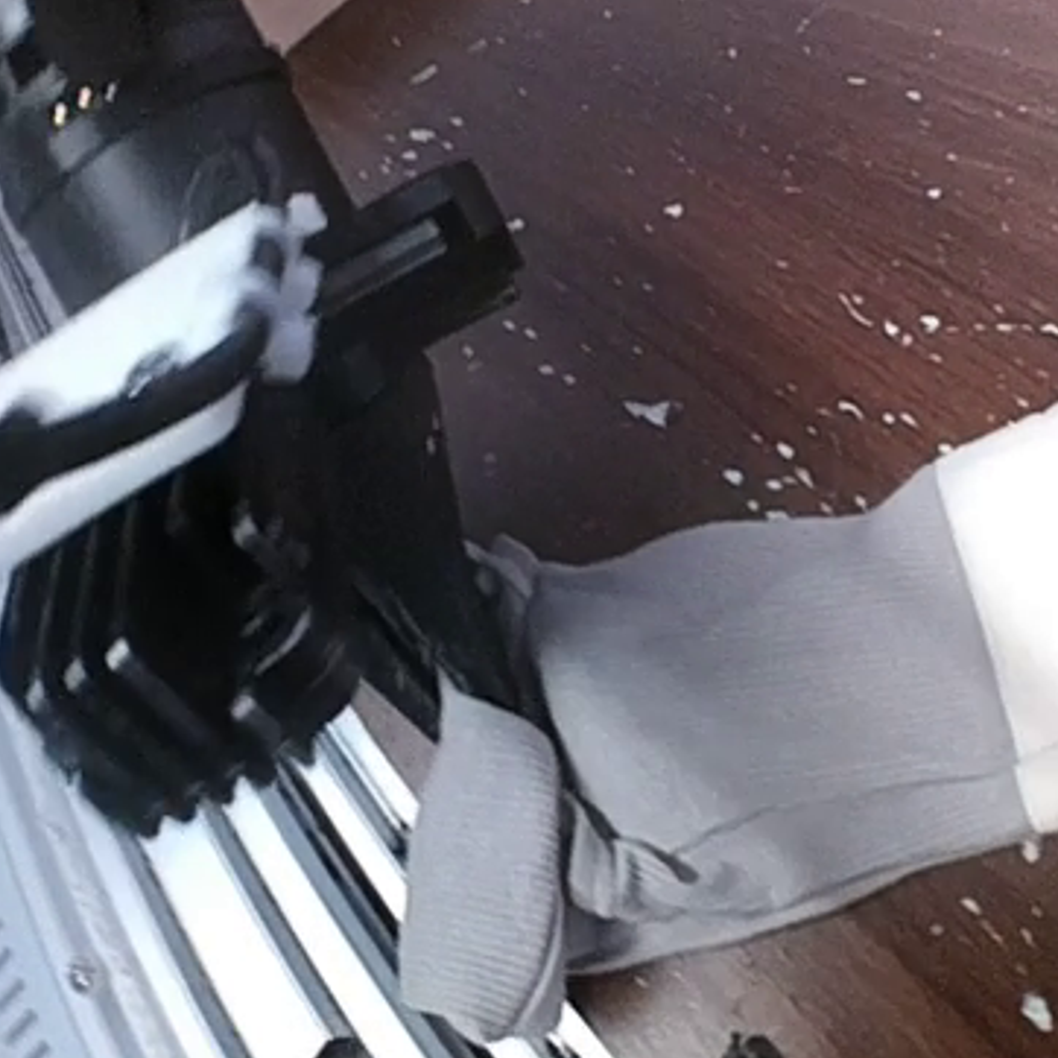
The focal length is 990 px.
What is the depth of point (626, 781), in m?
0.19
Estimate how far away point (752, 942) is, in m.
0.18
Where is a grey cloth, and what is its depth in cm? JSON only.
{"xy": [770, 697], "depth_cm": 18.3}
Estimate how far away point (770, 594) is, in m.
0.19
